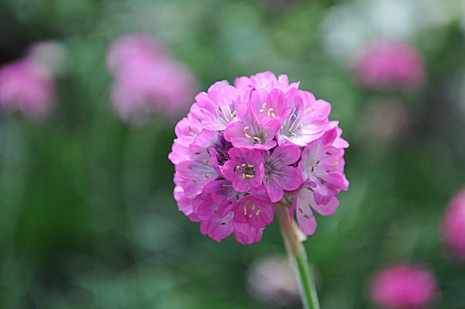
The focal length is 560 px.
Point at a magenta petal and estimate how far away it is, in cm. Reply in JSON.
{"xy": [306, 220], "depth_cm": 7.6}
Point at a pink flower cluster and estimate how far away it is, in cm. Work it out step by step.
Pixel: (256, 157)
Opposite edges: (174, 179), (340, 134)
Size in pixels = sqrt((340 - 174)^2 + (179 - 134)^2) = 172 px
True size ≈ 2.3 cm
Distance from the camera = focal length * true size / size in pixels = 560 * 2.3 / 172 = 7.5 cm
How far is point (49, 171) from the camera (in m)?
0.158
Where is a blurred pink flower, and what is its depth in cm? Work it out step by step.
Pixel: (148, 78)
Opposite edges: (109, 50), (187, 108)
Size in pixels = sqrt((187 - 109)^2 + (108 - 50)^2) = 97 px
True size ≈ 3.0 cm
Distance from the camera = focal length * true size / size in pixels = 560 * 3.0 / 97 = 17.3 cm
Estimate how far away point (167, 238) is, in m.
0.164
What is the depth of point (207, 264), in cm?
15.1
